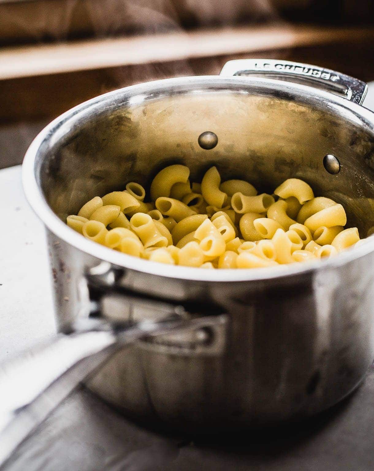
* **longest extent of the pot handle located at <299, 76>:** 3.5in.
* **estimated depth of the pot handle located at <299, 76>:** 18.4in.
